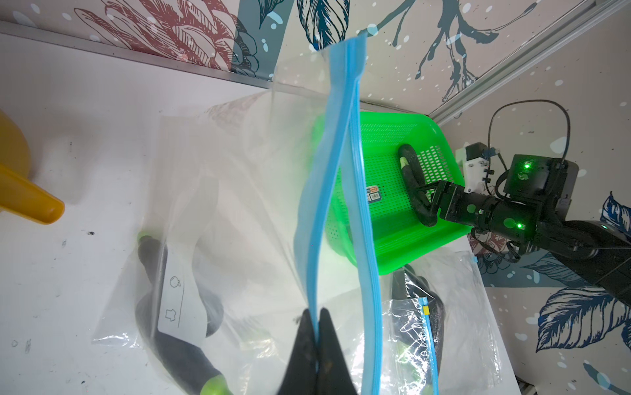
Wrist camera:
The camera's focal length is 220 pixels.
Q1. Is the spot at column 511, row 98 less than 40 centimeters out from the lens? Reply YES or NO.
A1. NO

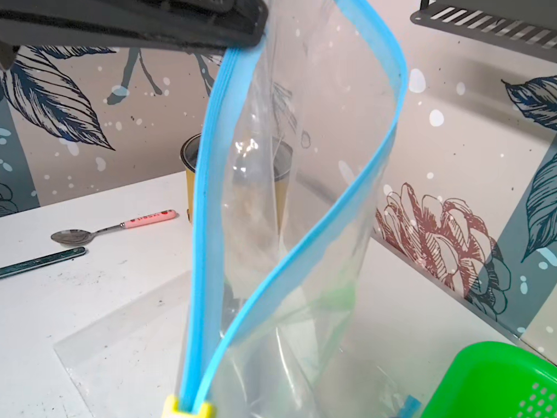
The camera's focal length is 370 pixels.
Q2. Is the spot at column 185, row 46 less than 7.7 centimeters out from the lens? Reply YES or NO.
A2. NO

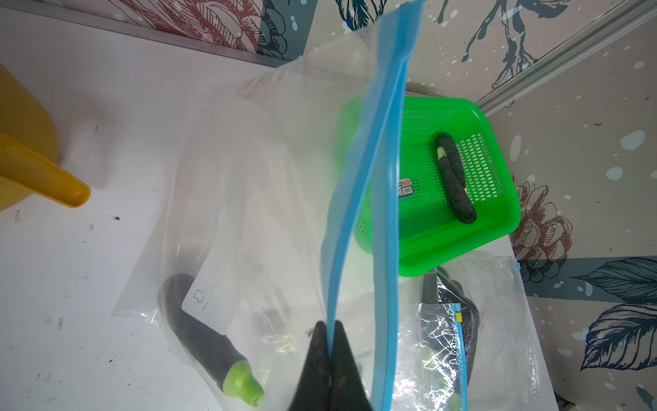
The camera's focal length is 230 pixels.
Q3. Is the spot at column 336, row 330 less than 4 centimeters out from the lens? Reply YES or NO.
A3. NO

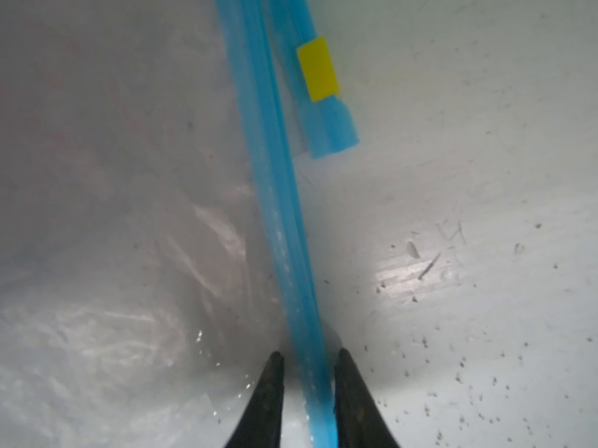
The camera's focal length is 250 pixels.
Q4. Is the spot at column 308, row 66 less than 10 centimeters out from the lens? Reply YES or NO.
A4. YES

